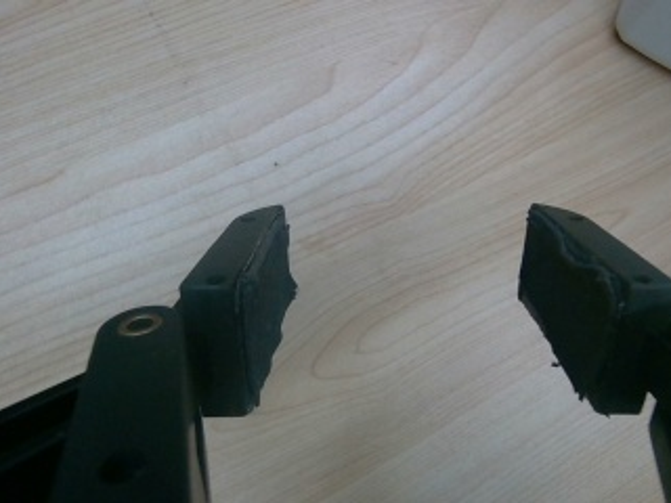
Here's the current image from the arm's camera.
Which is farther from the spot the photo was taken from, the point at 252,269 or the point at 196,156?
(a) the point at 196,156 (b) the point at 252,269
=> a
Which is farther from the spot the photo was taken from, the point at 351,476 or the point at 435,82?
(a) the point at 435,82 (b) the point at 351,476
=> a
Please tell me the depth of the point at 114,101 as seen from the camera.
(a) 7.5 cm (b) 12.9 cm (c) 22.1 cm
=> c
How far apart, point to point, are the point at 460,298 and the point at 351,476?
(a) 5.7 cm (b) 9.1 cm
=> b
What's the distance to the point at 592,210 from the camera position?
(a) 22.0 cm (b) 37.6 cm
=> a
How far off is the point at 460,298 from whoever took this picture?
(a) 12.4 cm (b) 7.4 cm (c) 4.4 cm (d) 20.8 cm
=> d
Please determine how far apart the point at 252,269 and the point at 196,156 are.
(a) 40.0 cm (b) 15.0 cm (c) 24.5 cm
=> b
